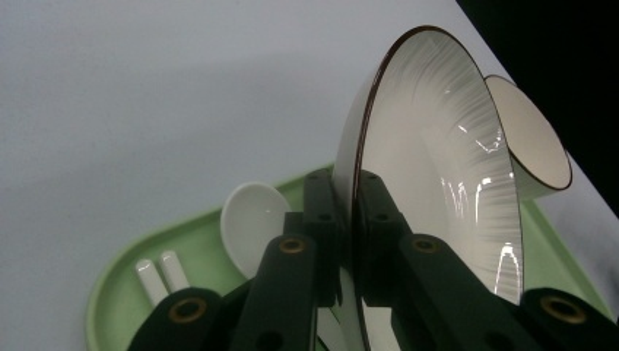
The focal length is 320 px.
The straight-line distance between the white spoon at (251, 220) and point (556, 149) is 12in.
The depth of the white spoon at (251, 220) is 6in.
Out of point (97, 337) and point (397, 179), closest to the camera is point (97, 337).
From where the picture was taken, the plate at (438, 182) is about 8in away.
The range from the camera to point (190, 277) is 6in.
